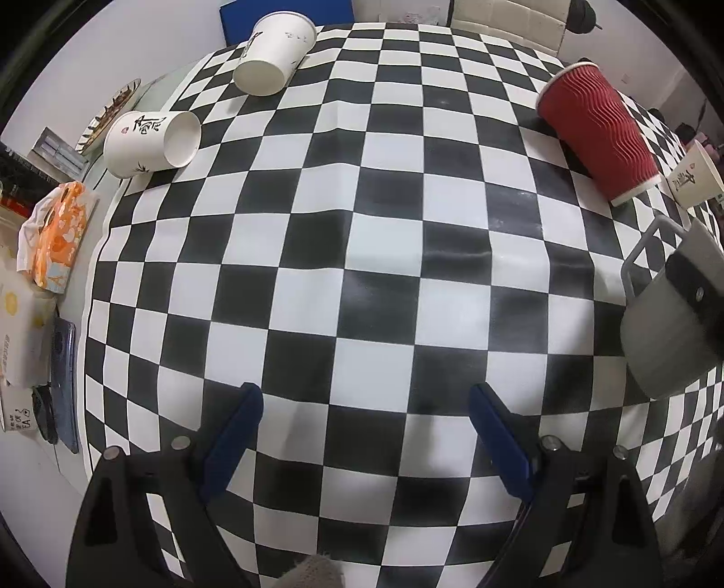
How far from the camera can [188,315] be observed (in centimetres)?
16.6

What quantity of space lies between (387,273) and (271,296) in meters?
0.072

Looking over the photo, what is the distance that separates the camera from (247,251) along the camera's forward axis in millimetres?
171

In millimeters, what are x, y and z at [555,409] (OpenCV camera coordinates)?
(122, 65, 138)

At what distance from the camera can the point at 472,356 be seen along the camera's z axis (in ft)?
0.489

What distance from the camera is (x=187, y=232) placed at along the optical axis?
0.588 feet

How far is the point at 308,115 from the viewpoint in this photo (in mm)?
192

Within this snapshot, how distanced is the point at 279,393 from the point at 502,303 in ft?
0.470

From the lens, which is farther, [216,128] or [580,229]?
[216,128]

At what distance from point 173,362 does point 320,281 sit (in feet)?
0.400

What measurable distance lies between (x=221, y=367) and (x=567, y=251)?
0.247 metres

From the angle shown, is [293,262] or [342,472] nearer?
[342,472]

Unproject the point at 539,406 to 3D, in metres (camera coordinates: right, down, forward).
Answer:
(0.109, 0.062, 0.140)

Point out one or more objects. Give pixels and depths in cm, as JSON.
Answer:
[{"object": "cloth", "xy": [362, 272], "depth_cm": 16.2}]

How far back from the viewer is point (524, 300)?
0.500ft

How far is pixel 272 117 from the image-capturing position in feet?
0.644

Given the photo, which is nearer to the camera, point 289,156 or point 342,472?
point 342,472

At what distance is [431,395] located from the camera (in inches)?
5.78
